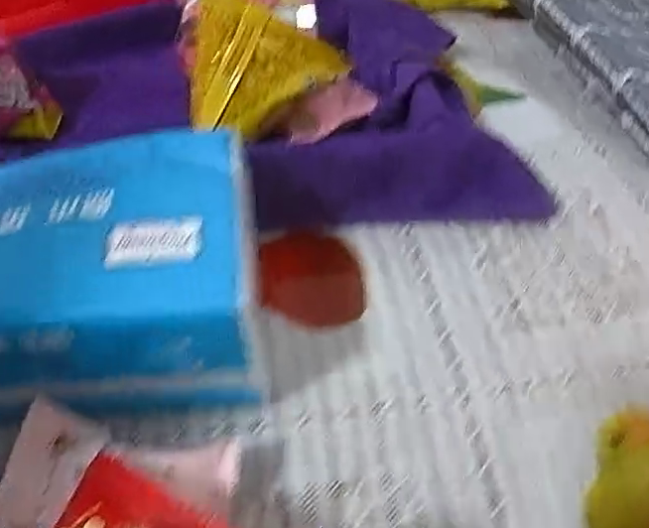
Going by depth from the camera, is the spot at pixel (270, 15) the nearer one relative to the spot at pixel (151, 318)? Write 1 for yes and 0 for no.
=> 0
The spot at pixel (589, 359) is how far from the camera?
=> Around 204 millimeters
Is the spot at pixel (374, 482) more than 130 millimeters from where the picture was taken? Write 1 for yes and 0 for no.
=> 1
